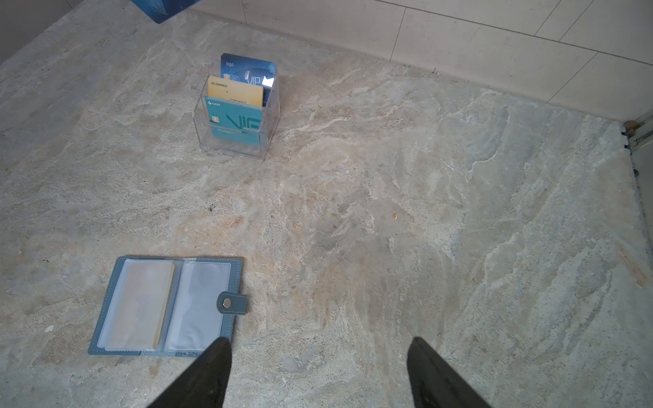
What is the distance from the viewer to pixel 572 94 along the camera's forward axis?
420 millimetres

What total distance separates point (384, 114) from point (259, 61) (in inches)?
8.68

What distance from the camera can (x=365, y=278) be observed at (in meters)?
0.297

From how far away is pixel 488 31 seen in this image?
39.4 cm

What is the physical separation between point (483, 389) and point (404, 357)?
90mm

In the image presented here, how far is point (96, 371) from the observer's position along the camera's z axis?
255 mm

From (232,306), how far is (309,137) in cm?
26.5

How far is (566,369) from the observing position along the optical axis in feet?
0.865

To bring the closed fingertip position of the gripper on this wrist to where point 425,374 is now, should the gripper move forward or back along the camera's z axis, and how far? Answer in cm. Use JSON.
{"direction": "back", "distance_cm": 1.8}

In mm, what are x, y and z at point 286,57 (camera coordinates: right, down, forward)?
(-56, -304, 458)

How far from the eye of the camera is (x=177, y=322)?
26.6 centimetres

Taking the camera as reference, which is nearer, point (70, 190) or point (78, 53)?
point (70, 190)

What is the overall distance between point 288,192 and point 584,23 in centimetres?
50.6

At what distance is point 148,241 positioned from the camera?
1.022 feet

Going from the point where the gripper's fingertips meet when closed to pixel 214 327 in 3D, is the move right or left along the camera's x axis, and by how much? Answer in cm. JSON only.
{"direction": "left", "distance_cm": 11.4}

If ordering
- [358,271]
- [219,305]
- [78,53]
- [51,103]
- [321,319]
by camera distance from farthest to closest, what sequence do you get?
[78,53]
[51,103]
[358,271]
[321,319]
[219,305]

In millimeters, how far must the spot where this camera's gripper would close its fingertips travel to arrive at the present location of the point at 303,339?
194

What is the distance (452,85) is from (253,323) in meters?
0.514

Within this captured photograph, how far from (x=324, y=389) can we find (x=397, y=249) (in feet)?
0.591

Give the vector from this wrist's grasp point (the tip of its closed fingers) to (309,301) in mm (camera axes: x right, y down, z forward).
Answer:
(-5, 45, 191)

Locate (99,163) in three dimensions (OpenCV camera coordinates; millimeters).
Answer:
(-336, -84, 358)

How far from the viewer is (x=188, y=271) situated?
288 millimetres

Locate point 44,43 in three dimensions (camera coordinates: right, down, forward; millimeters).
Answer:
(-544, -337, 465)

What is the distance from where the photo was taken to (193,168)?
356 millimetres

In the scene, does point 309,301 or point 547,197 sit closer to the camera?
point 309,301

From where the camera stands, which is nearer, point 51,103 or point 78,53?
point 51,103

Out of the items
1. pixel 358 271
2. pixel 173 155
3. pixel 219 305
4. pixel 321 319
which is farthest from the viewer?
pixel 173 155
